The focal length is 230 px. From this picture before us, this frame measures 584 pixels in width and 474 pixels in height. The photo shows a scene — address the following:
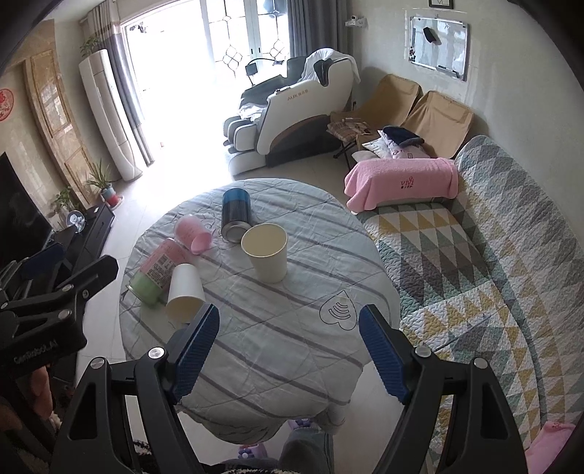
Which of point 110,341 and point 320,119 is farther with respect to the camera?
point 320,119

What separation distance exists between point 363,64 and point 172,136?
2.698m

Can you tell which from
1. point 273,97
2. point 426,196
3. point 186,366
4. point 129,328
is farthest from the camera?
point 273,97

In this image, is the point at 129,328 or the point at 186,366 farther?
the point at 129,328

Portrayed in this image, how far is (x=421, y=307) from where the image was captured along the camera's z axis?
693 mm

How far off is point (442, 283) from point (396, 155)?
80.9 centimetres

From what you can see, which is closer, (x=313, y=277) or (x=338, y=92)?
(x=313, y=277)

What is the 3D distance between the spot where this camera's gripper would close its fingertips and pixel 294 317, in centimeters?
24.1

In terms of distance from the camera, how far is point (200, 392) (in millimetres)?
281

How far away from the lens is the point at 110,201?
1794 millimetres

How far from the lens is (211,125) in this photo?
8.665 feet

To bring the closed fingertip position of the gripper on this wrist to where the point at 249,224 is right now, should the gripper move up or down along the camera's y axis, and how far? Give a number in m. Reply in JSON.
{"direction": "up", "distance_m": 0.088}

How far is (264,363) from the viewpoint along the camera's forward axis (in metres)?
0.311

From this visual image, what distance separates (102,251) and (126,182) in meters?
1.165

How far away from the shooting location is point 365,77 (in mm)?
1787

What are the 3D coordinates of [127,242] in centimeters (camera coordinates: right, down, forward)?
(-132.1, -6.3, 151.9)

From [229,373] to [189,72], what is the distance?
10.575 ft

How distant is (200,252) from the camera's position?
450mm

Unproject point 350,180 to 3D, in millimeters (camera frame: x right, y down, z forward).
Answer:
(298, -330, 1006)

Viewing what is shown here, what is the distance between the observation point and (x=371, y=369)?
0.855 m

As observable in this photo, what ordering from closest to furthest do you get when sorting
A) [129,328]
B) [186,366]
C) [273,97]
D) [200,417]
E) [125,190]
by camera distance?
1. [186,366]
2. [200,417]
3. [129,328]
4. [273,97]
5. [125,190]

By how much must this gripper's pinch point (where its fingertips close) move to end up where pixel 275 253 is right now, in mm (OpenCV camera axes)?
(-20, -31, 205)

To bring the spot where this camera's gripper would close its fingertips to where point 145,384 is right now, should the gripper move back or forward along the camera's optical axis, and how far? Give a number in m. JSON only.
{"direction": "back", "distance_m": 0.072}

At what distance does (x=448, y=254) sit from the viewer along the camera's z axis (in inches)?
32.39

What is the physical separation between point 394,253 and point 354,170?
0.424 m

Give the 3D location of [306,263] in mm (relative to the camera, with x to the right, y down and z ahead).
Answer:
(35, 25, 424)

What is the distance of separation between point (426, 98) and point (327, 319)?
1676 millimetres
